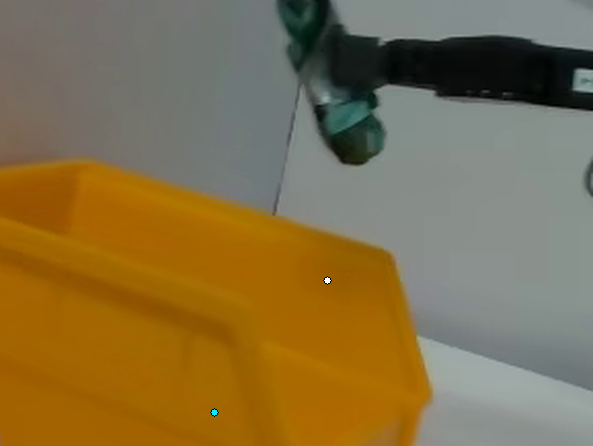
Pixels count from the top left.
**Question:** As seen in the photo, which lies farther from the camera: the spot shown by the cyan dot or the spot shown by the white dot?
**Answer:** the spot shown by the white dot

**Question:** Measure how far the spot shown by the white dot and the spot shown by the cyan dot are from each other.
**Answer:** 0.13 m

